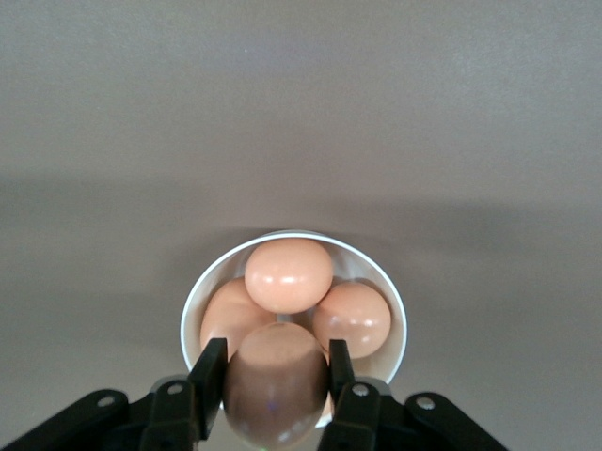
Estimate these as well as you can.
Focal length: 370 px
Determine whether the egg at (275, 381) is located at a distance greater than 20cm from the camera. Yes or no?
No
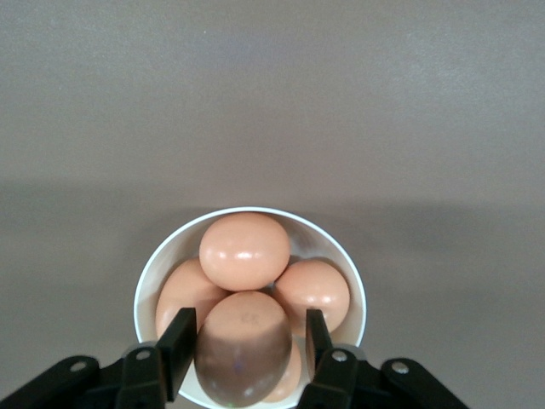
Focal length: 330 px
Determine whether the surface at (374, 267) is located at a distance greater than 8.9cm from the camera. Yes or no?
Yes
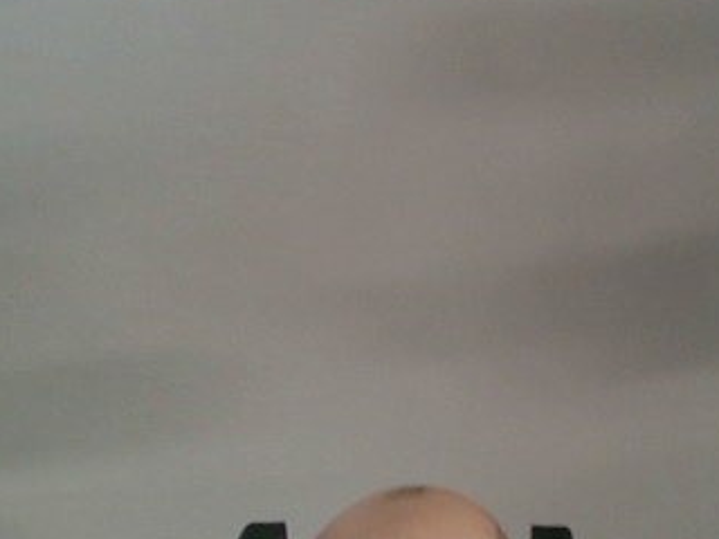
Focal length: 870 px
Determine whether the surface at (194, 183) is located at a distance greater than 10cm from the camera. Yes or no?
Yes
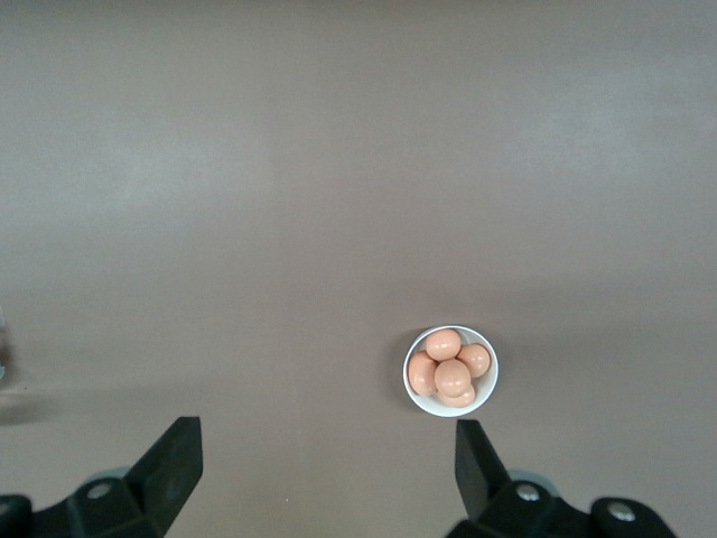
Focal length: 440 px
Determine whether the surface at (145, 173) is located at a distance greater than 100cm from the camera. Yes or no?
No
